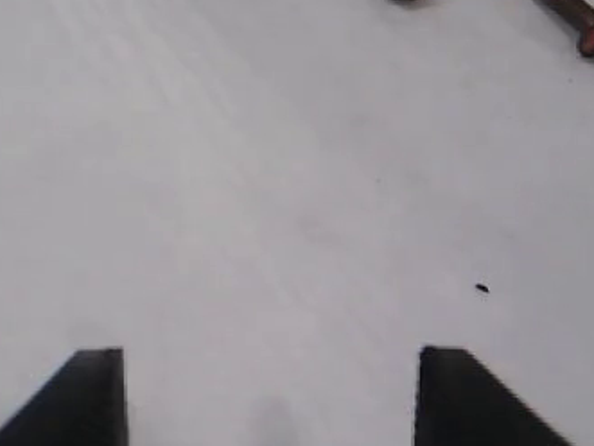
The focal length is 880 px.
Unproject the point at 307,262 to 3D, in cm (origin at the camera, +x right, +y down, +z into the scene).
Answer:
(0.3, 1.1, 24.1)

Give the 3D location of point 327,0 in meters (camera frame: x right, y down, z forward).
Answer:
(0.011, -0.080, 0.316)

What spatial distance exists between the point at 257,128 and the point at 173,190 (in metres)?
0.037

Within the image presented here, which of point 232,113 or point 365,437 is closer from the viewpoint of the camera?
point 365,437

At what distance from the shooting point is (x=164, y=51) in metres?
0.282

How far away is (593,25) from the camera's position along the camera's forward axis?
31.5 centimetres

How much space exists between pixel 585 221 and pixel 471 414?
188 millimetres

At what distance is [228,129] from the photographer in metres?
0.266

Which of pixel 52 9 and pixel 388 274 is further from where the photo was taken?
pixel 52 9

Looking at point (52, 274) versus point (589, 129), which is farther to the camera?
point (589, 129)

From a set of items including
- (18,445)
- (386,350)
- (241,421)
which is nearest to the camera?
(18,445)

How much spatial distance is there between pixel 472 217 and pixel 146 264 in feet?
0.321

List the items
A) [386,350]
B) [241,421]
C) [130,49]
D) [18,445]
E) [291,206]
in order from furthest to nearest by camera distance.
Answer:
1. [130,49]
2. [291,206]
3. [386,350]
4. [241,421]
5. [18,445]

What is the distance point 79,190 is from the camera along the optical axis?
24.1cm

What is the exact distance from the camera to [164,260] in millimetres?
232

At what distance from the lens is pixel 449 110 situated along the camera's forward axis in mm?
292

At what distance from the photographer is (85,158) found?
248 mm

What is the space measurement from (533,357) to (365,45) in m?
0.123

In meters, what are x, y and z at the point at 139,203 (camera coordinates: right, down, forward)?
(-0.043, -0.005, 0.242)

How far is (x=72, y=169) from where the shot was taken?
0.803 feet

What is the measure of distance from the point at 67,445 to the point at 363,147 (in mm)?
194

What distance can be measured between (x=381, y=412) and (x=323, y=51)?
13.2 centimetres

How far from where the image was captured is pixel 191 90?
273mm
